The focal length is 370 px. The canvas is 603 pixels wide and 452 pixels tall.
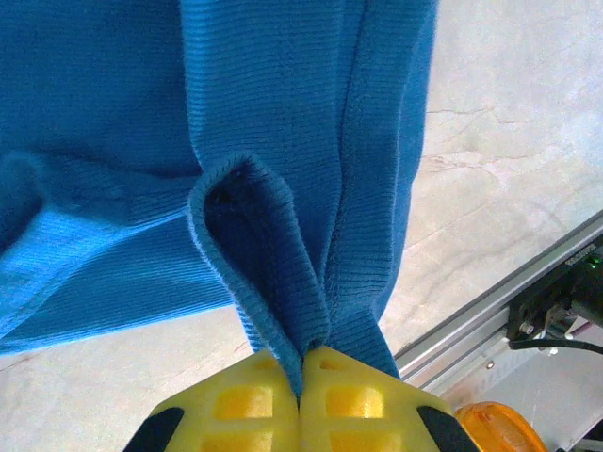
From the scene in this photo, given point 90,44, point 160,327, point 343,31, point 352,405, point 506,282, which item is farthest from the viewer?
point 506,282

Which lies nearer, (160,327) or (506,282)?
(160,327)

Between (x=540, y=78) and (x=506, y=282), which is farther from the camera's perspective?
(x=506, y=282)

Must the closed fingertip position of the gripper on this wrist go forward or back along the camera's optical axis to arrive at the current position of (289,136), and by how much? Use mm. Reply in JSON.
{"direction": "forward", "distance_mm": 44}

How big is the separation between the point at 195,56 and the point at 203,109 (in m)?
0.02

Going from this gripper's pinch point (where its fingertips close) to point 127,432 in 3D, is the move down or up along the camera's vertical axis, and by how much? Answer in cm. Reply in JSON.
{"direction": "down", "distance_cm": 7.3}

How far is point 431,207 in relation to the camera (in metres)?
0.24

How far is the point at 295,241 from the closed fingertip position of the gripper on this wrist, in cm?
3.2

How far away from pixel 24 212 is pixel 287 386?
0.11 m

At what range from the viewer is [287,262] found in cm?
9.4

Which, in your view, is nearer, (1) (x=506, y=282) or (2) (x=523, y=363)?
(1) (x=506, y=282)

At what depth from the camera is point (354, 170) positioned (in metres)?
0.15

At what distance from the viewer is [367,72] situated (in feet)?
0.50

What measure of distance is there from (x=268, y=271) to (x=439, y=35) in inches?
6.46

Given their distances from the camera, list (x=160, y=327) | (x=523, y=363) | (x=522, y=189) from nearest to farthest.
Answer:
(x=160, y=327) < (x=522, y=189) < (x=523, y=363)

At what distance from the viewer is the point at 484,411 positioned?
0.35 m

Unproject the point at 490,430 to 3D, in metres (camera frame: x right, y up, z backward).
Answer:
(0.176, -0.184, -0.330)

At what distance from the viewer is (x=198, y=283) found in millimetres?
168

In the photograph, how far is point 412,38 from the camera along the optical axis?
0.508ft

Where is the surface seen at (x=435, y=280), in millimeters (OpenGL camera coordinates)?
(103, -39, -272)

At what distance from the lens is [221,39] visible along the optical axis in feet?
0.39

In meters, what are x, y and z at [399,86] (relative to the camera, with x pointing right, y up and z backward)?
(0.045, 0.061, -0.158)

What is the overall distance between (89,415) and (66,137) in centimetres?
13.4

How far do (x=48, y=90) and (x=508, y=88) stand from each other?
0.24 meters

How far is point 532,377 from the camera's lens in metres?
0.46

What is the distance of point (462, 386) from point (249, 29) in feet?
1.24

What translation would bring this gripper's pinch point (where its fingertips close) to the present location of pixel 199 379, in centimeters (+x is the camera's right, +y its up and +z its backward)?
(-5.4, -4.8, -10.8)
